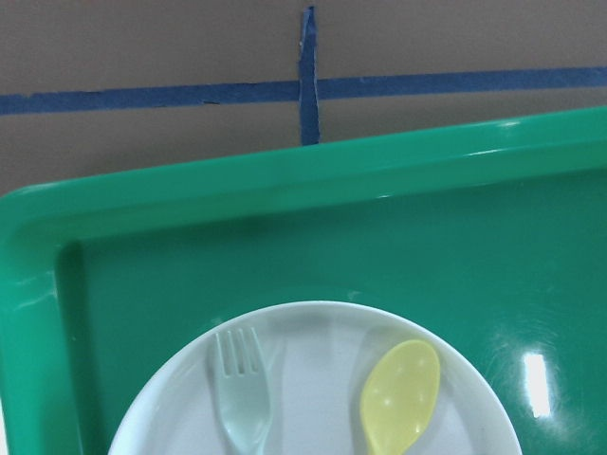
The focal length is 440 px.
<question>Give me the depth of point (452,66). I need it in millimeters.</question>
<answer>212 mm</answer>
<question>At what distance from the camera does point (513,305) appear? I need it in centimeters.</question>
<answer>20.8 cm</answer>
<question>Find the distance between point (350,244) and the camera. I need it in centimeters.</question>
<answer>20.5 cm</answer>
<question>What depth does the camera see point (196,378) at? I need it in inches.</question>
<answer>7.6 in</answer>
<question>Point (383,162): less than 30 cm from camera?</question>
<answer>yes</answer>
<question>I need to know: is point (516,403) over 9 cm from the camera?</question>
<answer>yes</answer>
